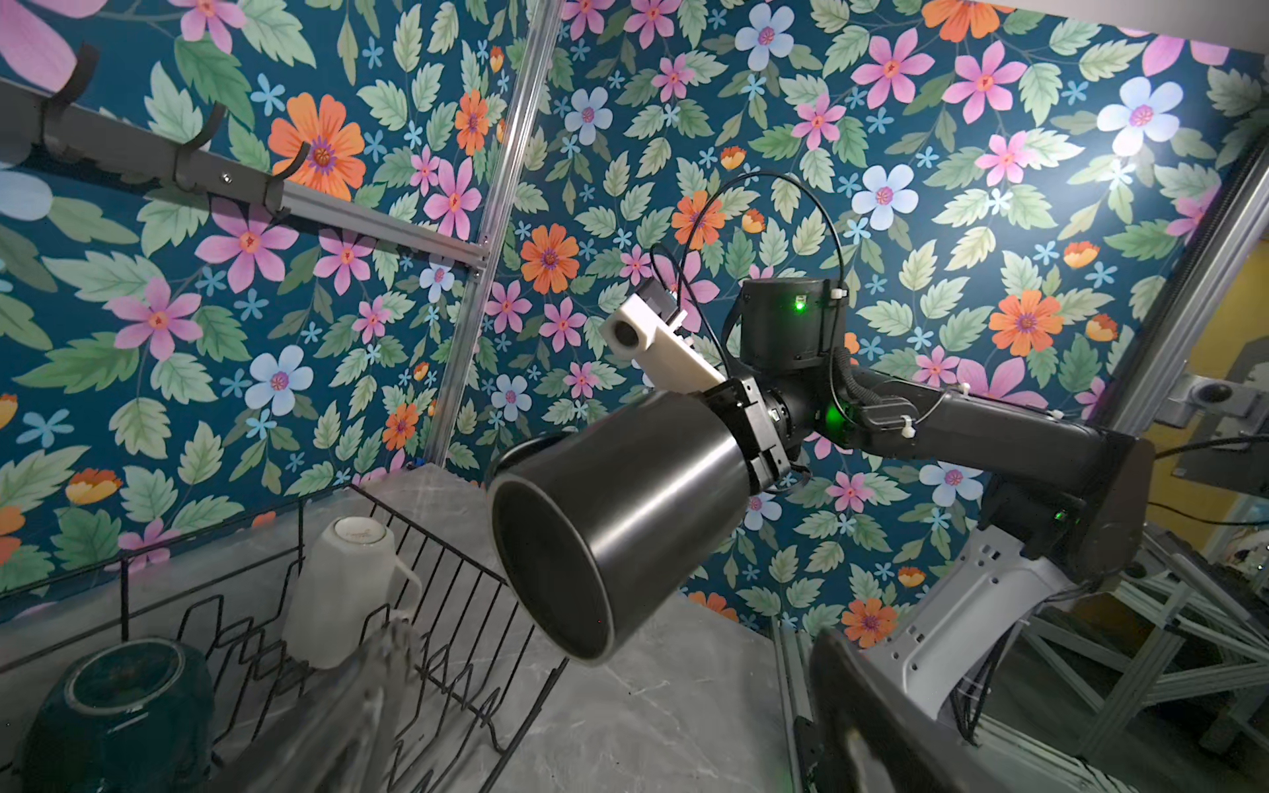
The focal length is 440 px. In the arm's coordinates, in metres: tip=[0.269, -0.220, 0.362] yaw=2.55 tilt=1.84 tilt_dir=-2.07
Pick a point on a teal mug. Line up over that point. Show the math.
Teal mug: pixel (121, 731)
Spot straight below the gripper: below the image
Gap right in the image ≈ -0.203 m
Gap up in the image ≈ 0.120 m
Image right, in the arm's axes = (cos(yaw), sin(yaw)) = (cos(2.55), sin(2.55)) = (-0.830, 0.558)
Image up, in the arm's axes = (-sin(yaw), cos(yaw)) = (-0.558, -0.830)
Move = gap right × image right + gap up × image up = -0.203 × (-0.830, 0.558) + 0.120 × (-0.558, -0.830) = (0.102, -0.213) m
Goal = tip + move = (0.269, -0.220) + (0.102, -0.213) = (0.371, -0.433) m
Length of the move = √(0.102² + (-0.213)²) = 0.236 m
Lined up to begin with (within 0.02 m)? 0.236 ≥ 0.02, so no
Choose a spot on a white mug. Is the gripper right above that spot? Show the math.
White mug: pixel (346, 579)
Spot straight below the gripper: below the image
Gap right in the image ≈ -0.177 m
Gap up in the image ≈ 0.286 m
Image right, in the arm's axes = (cos(yaw), sin(yaw)) = (cos(2.55), sin(2.55)) = (-0.830, 0.558)
Image up, in the arm's axes = (-sin(yaw), cos(yaw)) = (-0.558, -0.830)
Move = gap right × image right + gap up × image up = -0.177 × (-0.830, 0.558) + 0.286 × (-0.558, -0.830) = (-0.013, -0.336) m
Goal = tip + move = (0.269, -0.220) + (-0.013, -0.336) = (0.256, -0.556) m
Length of the move = √((-0.013)² + (-0.336)²) = 0.336 m
Lined up (within 0.02 m)? 0.336 ≥ 0.02, so no
